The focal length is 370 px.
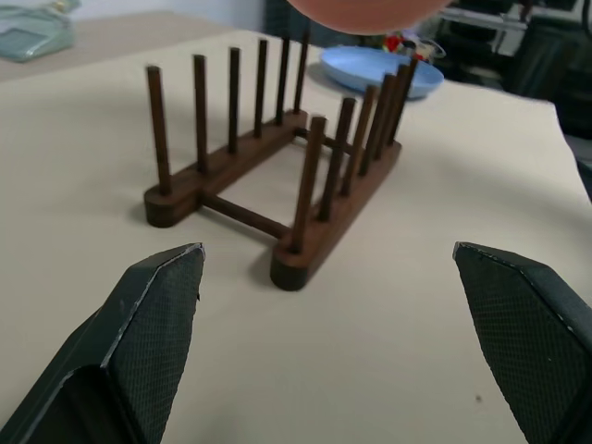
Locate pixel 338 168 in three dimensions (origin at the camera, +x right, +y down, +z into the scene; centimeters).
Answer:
(2.4, -3.1, 20.9)

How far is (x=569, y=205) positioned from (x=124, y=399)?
0.38 meters

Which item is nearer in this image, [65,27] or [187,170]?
[187,170]

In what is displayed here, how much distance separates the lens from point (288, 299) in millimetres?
197

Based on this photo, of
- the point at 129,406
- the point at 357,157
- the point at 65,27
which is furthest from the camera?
the point at 65,27

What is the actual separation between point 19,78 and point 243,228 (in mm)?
327

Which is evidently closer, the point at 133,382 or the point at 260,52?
the point at 133,382

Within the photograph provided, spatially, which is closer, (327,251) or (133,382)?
(133,382)

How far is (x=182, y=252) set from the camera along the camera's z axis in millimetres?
88

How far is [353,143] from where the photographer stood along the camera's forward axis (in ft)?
0.76

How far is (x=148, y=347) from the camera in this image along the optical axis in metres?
0.07

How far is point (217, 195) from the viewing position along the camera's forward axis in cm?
26.7

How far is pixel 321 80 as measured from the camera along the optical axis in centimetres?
52.4

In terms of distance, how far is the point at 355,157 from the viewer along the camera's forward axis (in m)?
0.24

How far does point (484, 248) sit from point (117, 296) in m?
0.09

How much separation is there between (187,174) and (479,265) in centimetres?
20.9

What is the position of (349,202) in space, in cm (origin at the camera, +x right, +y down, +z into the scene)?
(3.6, -1.4, 24.9)

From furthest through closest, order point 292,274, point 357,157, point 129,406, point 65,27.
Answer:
point 65,27
point 357,157
point 292,274
point 129,406

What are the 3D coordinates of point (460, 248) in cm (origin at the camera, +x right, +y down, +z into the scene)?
(4.6, 0.7, 10.0)

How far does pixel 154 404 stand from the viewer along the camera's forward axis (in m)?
0.07

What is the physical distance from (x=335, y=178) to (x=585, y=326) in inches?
6.32

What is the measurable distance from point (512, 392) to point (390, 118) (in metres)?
0.24

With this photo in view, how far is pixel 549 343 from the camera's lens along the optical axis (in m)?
0.07
